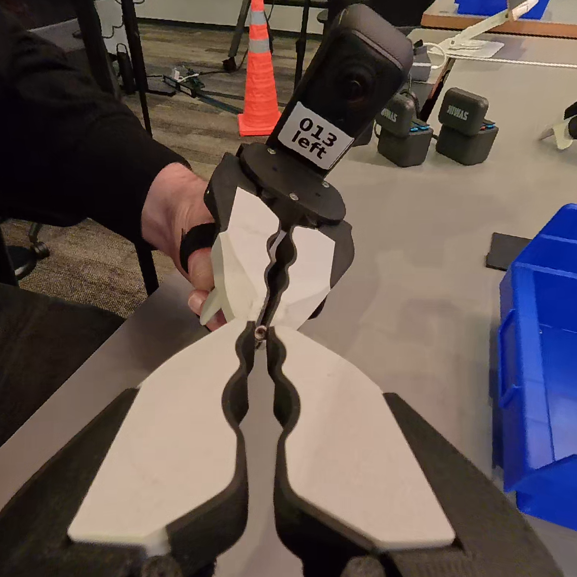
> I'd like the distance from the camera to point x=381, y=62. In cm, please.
21.6
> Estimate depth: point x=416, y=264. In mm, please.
438
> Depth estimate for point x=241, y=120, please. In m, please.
2.730
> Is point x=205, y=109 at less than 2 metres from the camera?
no
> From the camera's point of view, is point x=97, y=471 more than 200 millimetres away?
no
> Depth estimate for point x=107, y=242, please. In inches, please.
66.2
